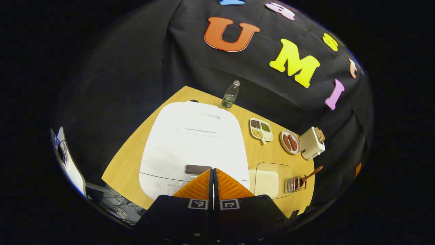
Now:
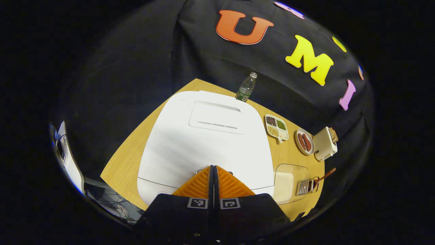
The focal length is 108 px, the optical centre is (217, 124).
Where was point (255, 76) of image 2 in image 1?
[238, 84]
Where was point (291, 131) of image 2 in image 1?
[275, 133]
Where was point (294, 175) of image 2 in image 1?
[279, 174]
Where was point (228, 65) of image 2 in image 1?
[215, 73]
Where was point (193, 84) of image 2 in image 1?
[183, 92]
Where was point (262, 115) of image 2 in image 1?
[246, 119]
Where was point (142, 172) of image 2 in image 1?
[142, 168]
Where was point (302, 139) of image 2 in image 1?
[288, 139]
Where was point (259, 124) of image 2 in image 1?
[237, 130]
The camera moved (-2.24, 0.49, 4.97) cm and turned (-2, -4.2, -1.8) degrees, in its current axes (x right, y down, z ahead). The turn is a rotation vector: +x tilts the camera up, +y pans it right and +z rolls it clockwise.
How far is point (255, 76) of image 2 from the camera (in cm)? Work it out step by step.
Same point in image 1: (238, 84)
Lens distortion: too large to triangulate
Depth by eye ≈ 38.8 cm
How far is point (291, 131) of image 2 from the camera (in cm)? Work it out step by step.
Same point in image 1: (275, 133)
Lens distortion: too large to triangulate
Depth by eye ≈ 51.9 cm
